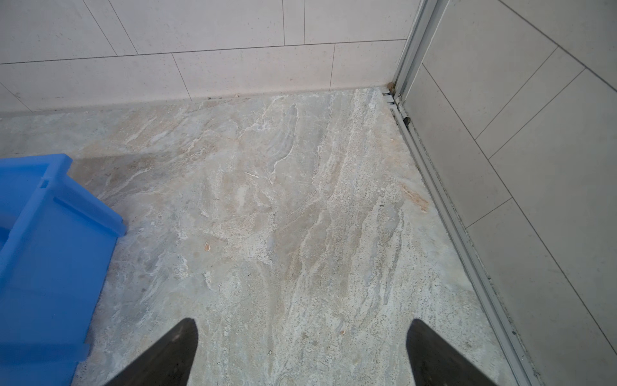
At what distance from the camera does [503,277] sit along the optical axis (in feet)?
0.975

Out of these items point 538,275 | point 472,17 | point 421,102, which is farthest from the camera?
point 421,102

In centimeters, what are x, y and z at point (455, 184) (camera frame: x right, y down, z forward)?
(26.2, -2.3, 36.9)

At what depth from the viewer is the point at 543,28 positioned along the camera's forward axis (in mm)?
233

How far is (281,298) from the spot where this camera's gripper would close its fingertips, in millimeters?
183

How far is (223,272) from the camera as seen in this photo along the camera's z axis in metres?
0.281

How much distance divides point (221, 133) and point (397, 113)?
1.153ft

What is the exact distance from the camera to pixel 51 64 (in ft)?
1.271

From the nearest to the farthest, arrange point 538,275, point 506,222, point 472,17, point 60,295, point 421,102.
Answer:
point 60,295
point 538,275
point 506,222
point 472,17
point 421,102

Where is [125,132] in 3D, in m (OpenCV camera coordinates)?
(-0.335, -0.119, 0.410)

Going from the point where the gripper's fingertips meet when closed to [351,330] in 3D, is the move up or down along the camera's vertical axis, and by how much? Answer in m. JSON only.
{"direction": "down", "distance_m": 0.090}

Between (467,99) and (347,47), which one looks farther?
(347,47)

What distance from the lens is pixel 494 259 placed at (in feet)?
1.013

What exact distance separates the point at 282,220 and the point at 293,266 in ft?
0.209

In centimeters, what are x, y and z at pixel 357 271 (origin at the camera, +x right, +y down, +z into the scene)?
(7.2, 8.7, 28.0)

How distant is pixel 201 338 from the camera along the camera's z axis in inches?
9.66

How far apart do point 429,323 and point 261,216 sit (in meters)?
0.246

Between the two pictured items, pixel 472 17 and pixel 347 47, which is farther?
pixel 347 47

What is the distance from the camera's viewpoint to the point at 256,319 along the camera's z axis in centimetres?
25.5

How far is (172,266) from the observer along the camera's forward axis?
0.285m

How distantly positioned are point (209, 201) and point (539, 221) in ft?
1.402

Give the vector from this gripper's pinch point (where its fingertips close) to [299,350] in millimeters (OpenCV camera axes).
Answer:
(-3, 106, 144)

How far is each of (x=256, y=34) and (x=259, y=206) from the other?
0.294 meters

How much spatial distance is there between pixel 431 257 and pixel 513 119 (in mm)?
191

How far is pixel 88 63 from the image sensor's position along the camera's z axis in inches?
15.50

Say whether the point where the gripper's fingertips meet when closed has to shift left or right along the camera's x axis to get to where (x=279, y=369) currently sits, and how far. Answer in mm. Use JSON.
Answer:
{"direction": "left", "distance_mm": 25}

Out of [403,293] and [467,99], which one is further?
[467,99]
